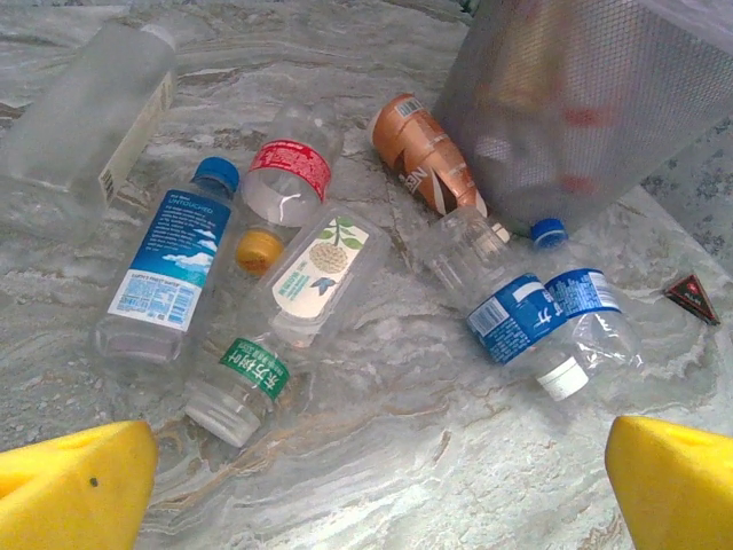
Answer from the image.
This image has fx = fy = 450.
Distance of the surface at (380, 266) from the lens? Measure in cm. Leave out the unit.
37.4
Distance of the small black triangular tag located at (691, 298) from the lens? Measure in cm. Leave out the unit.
48.3
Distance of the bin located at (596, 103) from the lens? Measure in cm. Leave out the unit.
32.8
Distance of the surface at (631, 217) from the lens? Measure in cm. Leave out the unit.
54.4
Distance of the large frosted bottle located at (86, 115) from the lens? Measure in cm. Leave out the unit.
29.5
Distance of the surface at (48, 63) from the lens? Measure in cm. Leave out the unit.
37.2
